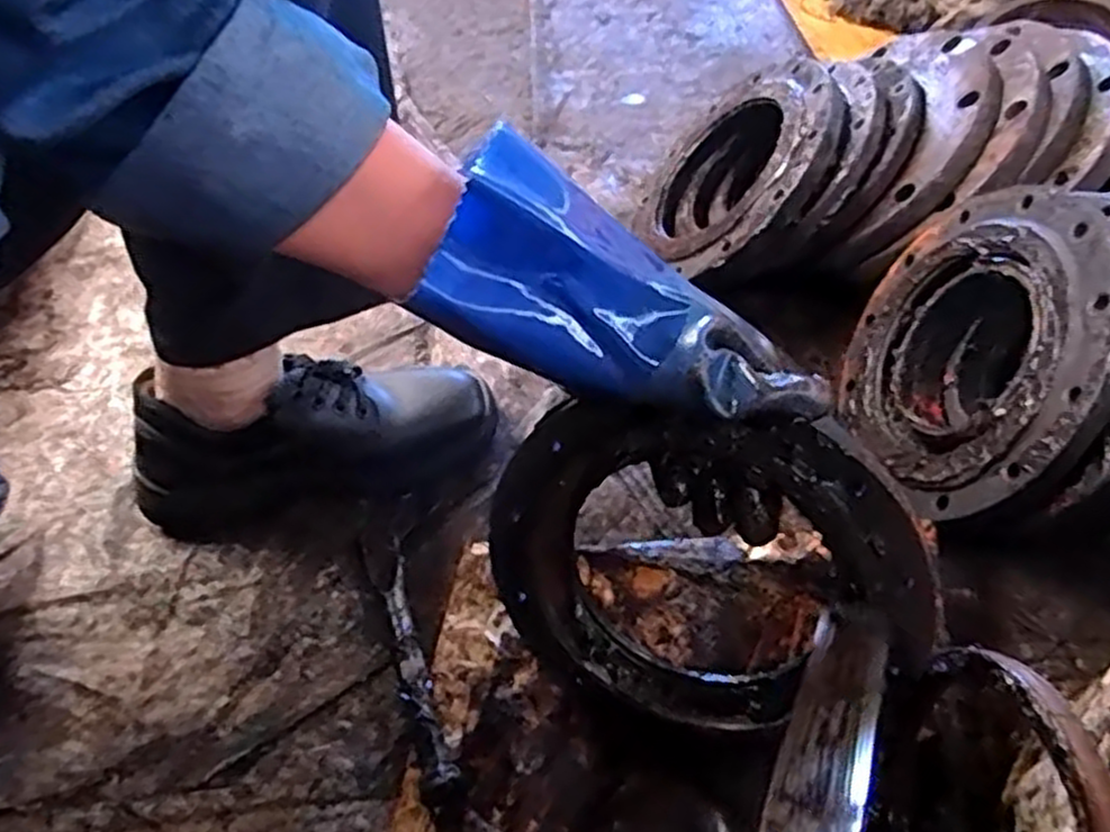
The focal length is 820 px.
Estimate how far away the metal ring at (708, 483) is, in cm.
44.7
